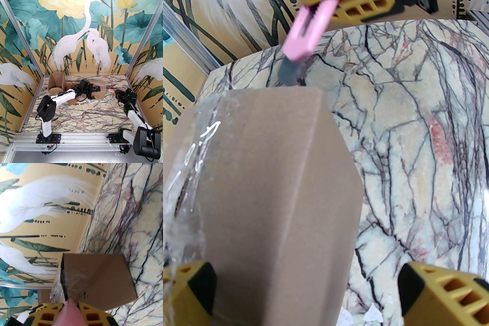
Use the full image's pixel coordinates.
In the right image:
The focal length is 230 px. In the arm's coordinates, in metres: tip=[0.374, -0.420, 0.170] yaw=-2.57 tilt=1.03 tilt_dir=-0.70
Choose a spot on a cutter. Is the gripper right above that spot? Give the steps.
Cutter: pixel (311, 30)
Where the gripper would land: (359, 270)
Error right in the picture ~ 0.021 m (measured parallel to the ground, though from here the point appears left of the landing spot)
Error up in the picture ~ 0.135 m
Picture right, in the arm's axes = (cos(yaw), sin(yaw)) = (cos(-2.57), sin(-2.57)) = (-0.841, -0.541)
Picture up, in the arm's axes = (-sin(yaw), cos(yaw)) = (0.541, -0.841)
Move = error right * picture right + error up * picture up = 0.021 * (-0.841, -0.541) + 0.135 * (0.541, -0.841) = (0.055, -0.125) m
Target = tip + move = (0.374, -0.420) + (0.055, -0.125) = (0.429, -0.545) m
Length of the move = sqrt(0.055**2 + (-0.125)**2) = 0.137 m
Lined up (within 0.02 m)? 0.137 >= 0.02, so no
